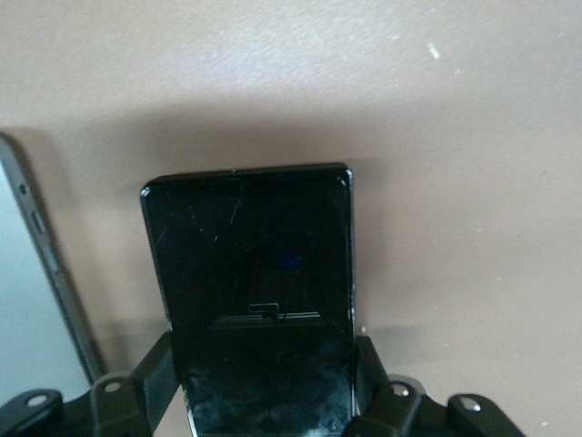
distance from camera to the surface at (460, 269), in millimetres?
139
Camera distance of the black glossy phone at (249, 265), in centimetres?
12.2
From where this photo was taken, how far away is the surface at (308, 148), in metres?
0.123
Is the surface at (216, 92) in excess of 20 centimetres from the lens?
no
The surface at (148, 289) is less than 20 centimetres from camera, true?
yes
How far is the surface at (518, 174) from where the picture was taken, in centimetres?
12.8
